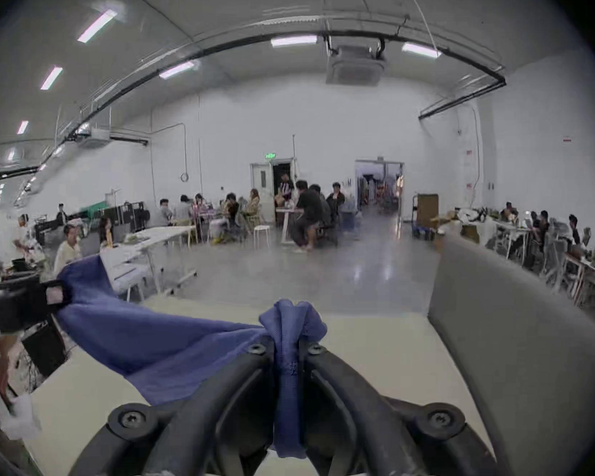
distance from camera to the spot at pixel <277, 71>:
18.0 feet
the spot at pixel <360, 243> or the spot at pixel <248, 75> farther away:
The spot at pixel <248, 75>
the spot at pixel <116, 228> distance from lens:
6.5 feet
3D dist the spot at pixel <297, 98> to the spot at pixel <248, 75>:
6.4 feet
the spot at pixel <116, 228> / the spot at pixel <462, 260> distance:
11.0 feet
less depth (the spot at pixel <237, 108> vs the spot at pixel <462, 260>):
The spot at pixel <462, 260>
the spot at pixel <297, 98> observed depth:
19.4 feet
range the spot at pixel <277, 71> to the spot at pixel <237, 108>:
6.4 feet
